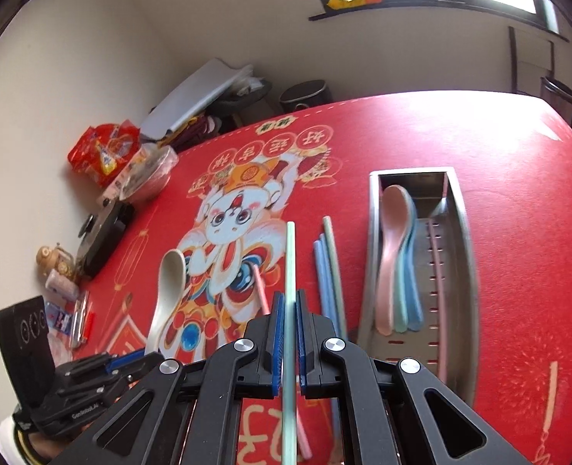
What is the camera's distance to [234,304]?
270 mm

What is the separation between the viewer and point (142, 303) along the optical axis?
344mm

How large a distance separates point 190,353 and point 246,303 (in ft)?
0.327

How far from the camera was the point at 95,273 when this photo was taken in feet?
1.626

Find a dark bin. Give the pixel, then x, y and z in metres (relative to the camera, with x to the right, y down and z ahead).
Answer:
(304,94), at (0.082, -0.613, 0.932)

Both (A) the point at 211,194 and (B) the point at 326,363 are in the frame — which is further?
(A) the point at 211,194

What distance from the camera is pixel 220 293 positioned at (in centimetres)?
28.9

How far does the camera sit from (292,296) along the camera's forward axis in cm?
11.8

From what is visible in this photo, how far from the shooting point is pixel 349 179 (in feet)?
1.028

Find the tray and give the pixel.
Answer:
(458, 202)

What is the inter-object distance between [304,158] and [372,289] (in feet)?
0.889

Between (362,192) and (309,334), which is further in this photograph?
(362,192)

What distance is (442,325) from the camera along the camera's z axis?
16.4cm

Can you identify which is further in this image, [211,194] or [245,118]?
[245,118]

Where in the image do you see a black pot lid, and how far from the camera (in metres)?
(100, 233), 0.499 metres

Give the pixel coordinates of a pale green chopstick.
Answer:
[290,264]

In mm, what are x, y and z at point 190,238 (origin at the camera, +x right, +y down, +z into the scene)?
(-164, 9, 386)

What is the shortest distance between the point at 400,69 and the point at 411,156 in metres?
0.960

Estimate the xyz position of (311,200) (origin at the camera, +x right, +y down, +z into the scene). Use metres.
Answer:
(0.034, -0.044, 0.320)

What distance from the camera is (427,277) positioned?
19.5 cm

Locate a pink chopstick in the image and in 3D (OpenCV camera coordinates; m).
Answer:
(261,287), at (-0.028, 0.062, 0.264)

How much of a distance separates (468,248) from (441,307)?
0.058 metres
